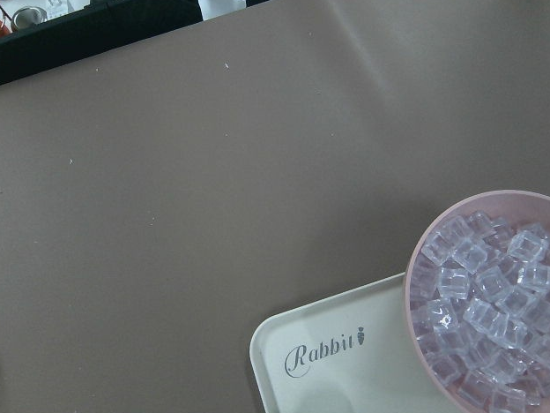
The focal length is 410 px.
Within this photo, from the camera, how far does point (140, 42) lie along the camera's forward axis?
0.520 m

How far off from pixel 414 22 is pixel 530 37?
14.8 centimetres

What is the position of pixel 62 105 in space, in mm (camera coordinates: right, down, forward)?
(-256, -122, 493)

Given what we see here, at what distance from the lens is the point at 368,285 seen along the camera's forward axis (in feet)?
1.399

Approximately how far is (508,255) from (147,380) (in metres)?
0.362

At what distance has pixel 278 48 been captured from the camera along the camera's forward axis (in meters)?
0.519

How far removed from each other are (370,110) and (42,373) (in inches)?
17.84

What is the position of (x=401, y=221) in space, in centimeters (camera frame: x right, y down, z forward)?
(13.9, 1.7, 45.1)

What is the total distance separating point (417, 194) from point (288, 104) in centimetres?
18.3

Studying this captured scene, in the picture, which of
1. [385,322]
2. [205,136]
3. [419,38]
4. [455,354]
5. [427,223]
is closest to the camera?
[455,354]

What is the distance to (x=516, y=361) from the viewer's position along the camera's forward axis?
0.354m

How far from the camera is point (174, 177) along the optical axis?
465mm

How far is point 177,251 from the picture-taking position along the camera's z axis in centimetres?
44.0

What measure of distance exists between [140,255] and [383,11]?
0.431 meters

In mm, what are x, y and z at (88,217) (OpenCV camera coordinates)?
(-205, 12, 451)

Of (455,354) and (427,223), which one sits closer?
(455,354)

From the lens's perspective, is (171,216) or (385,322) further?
(171,216)

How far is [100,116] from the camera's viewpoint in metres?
0.488

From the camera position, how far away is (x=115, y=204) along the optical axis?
17.93 inches

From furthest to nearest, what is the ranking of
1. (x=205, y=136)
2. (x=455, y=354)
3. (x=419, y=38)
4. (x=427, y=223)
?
1. (x=419, y=38)
2. (x=205, y=136)
3. (x=427, y=223)
4. (x=455, y=354)

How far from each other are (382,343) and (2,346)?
15.09 inches

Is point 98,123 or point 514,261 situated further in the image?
point 98,123

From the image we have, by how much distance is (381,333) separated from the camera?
41.4 cm
